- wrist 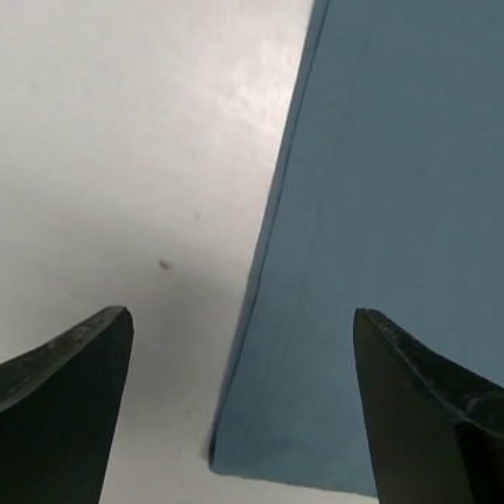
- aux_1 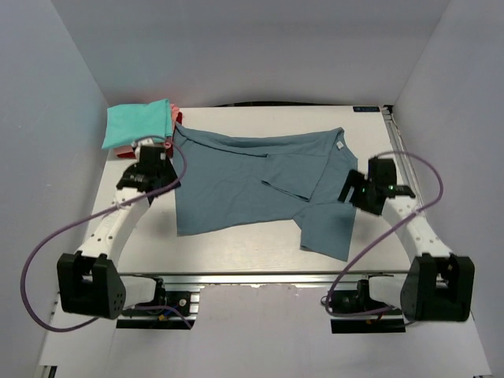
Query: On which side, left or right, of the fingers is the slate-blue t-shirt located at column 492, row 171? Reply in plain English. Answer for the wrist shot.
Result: The side of the gripper that the slate-blue t-shirt located at column 492, row 171 is on is the right.
